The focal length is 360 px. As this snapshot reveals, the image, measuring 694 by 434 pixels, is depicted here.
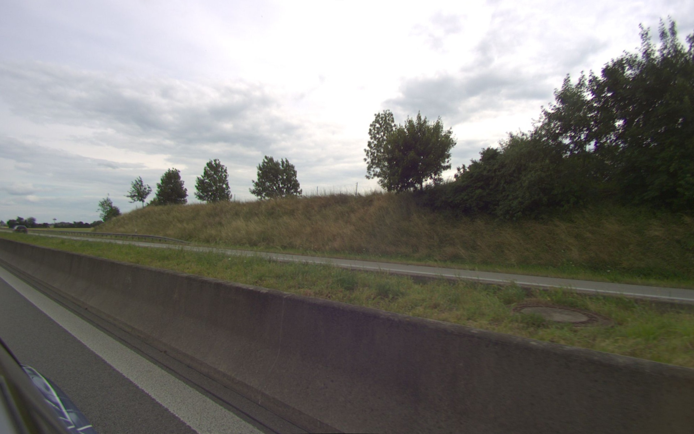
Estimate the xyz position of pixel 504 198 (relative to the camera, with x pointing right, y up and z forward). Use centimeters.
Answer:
(920, 98, 2045)

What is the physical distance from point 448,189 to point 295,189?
24875 mm

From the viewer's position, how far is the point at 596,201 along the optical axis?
18.6 m

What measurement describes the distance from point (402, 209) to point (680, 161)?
14.9 meters

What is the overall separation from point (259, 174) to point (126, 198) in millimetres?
33316

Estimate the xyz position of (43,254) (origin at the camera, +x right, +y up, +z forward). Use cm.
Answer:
(-806, -103, 974)

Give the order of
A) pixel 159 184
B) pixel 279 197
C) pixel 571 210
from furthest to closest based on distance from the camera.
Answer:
1. pixel 159 184
2. pixel 279 197
3. pixel 571 210

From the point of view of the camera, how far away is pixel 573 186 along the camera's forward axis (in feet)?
60.8

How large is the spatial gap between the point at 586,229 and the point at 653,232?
2507mm

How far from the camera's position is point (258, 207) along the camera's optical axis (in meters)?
40.0

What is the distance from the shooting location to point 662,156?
50.3 feet

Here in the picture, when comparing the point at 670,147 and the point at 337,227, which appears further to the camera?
the point at 337,227

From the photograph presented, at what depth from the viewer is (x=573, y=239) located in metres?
17.0

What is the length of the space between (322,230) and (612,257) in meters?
18.4

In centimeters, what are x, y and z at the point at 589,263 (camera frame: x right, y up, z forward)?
(1057, -196, 1535)

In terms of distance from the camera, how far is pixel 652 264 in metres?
14.0

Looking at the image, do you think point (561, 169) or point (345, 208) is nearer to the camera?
point (561, 169)

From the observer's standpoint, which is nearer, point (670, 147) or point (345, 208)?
point (670, 147)

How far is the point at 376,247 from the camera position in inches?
910

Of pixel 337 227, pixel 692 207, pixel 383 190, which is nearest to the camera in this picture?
pixel 692 207

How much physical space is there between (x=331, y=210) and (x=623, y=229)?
20154mm

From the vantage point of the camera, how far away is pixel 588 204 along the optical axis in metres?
18.6

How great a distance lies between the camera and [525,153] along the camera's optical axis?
62.7 feet
